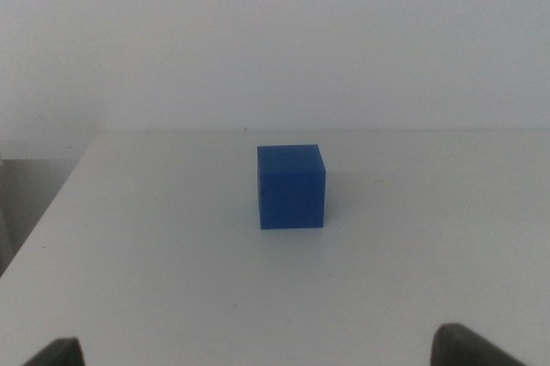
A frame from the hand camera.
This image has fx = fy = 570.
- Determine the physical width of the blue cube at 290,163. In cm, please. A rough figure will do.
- 5 centimetres
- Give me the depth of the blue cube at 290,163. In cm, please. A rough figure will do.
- Roughly 44 centimetres.
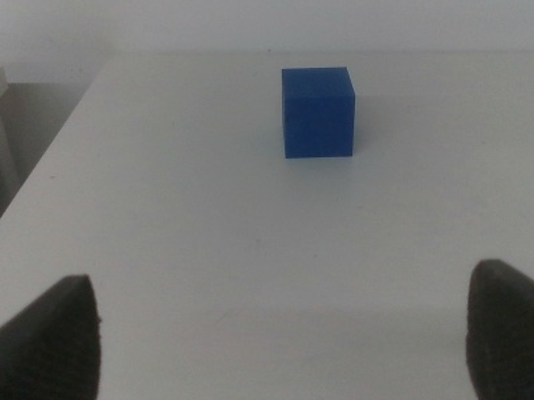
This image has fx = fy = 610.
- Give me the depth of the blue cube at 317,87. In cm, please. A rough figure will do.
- Roughly 44 centimetres.
